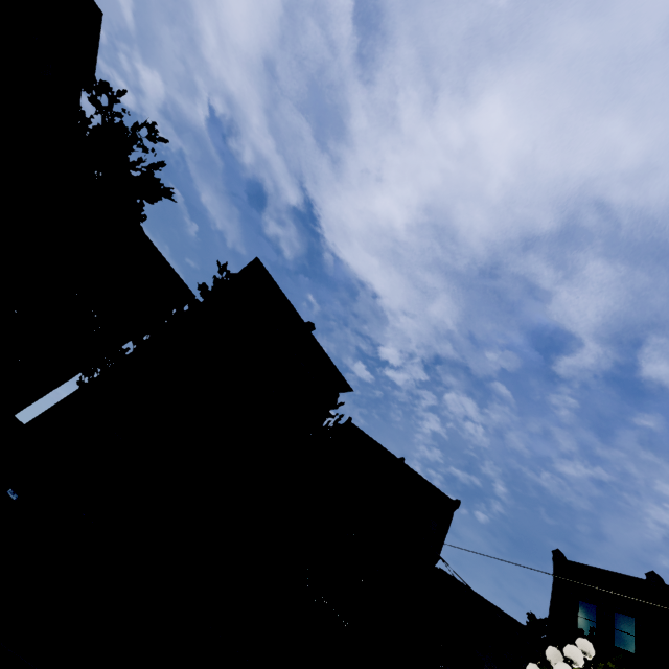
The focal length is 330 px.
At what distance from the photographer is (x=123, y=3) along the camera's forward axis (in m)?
73.6

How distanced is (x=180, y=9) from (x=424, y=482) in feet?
363

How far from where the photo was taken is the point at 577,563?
73.7 feet

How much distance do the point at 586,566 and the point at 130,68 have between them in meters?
114

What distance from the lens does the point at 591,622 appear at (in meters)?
20.4

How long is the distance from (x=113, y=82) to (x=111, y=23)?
11277 millimetres

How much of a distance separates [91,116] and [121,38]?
9435 centimetres

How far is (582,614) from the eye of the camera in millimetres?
20891

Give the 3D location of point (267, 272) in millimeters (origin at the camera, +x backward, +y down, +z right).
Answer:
(-22484, -4181, -4532)

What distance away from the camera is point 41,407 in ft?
226

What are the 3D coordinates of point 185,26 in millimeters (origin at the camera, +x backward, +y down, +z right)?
(-79688, -73337, -35486)

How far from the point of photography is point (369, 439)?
2603 centimetres

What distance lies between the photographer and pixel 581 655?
16.2 ft

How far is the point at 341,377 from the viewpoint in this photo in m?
24.9

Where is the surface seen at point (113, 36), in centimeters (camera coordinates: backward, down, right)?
(-7431, -6630, -4912)

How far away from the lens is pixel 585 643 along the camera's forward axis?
5227 mm
